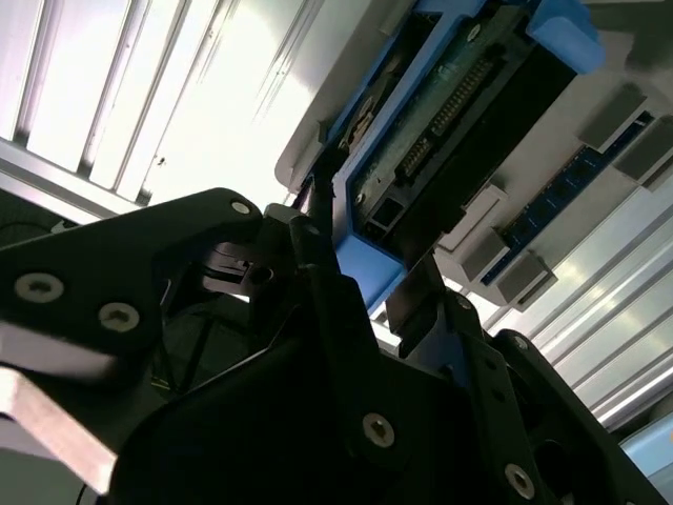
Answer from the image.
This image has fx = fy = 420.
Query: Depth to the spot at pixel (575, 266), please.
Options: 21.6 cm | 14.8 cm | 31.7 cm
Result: 31.7 cm
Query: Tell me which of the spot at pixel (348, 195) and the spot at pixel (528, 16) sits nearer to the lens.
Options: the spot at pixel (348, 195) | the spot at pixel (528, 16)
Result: the spot at pixel (528, 16)
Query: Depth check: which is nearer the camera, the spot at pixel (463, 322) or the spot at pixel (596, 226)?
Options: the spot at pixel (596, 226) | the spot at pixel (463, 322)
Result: the spot at pixel (463, 322)
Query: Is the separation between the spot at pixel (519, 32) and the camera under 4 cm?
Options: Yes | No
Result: No
